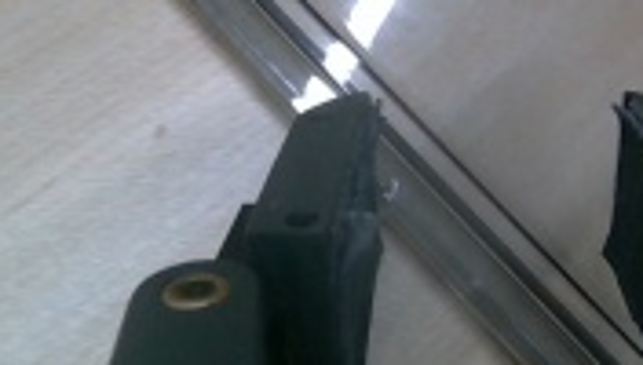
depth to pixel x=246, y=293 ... 69 mm
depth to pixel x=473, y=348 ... 112 mm
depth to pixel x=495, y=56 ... 127 mm
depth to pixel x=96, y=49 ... 118 mm
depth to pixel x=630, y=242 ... 91 mm
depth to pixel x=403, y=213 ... 117 mm
